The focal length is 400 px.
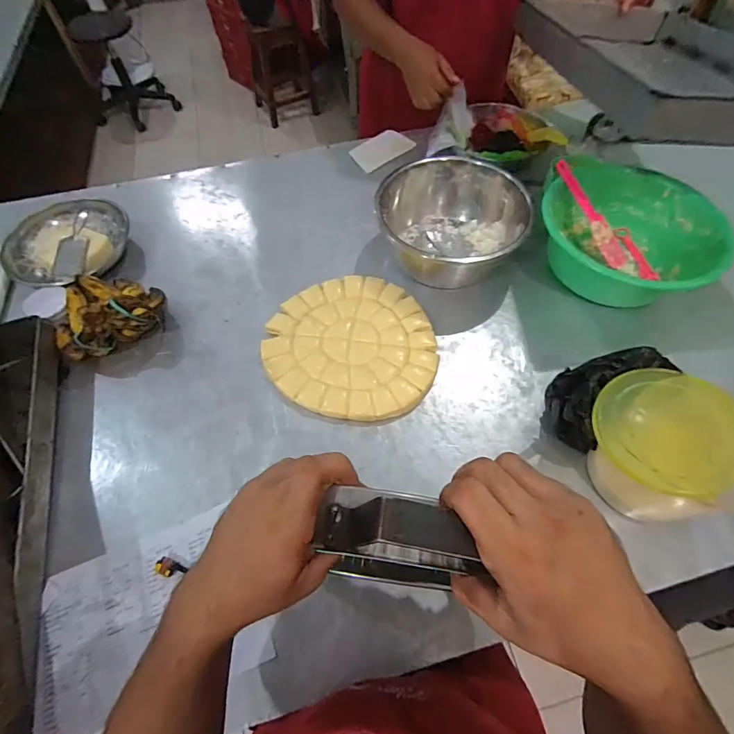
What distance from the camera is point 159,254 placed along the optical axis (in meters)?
0.837

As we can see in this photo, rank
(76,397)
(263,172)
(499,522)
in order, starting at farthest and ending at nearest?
(263,172) → (76,397) → (499,522)

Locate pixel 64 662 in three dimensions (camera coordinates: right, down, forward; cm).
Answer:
(-37.6, 36.7, 49.8)

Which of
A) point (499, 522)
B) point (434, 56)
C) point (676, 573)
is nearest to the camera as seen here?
point (499, 522)

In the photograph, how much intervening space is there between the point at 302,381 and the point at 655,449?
0.496 m

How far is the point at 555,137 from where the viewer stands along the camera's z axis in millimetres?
883

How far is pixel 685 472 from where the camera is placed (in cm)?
43.9

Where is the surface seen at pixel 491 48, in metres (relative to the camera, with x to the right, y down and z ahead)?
(0.310, -0.794, 0.997)

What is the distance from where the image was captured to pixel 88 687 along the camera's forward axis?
0.491 m

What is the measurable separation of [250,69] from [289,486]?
8.628ft

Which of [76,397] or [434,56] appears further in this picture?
[434,56]

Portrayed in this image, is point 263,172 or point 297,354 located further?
point 263,172

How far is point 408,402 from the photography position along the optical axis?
0.654 m

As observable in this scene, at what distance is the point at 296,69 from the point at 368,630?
8.453 feet

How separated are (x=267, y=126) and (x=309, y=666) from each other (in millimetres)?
2632

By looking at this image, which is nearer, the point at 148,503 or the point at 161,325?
the point at 148,503

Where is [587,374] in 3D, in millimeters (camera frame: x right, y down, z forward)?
(297, 11, 541)

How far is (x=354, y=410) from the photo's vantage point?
651 millimetres

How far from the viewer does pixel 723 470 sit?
1.425 feet

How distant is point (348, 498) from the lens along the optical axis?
29.6 cm

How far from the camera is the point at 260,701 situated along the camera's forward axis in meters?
0.481

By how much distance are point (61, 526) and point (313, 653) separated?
0.414 metres

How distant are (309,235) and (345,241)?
8.3 cm
